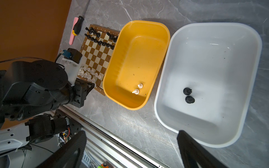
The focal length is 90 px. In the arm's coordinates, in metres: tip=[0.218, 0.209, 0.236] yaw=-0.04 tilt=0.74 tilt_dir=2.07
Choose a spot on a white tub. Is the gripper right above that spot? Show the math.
White tub: pixel (218, 26)
Spot straight below the gripper: (157, 111)
Error right in the image ~ 0.139 m
Error up in the image ~ 0.179 m
Image right, in the arm's axes = (cos(yaw), sin(yaw)) = (cos(-0.04), sin(-0.04)) = (0.999, -0.040)
Image up, in the arm's axes = (-sin(yaw), cos(yaw)) = (0.040, 0.999)
Move = error right * image right + error up * image up = 0.139 * (0.999, -0.040) + 0.179 * (0.040, 0.999) = (0.146, 0.173) m
Goal = tip + move = (0.218, 0.209) + (0.146, 0.173) = (0.364, 0.382) m
Distance to move = sqrt(0.146**2 + 0.173**2) = 0.226 m
Lined up (within 0.02 m)? 0.226 >= 0.02, so no
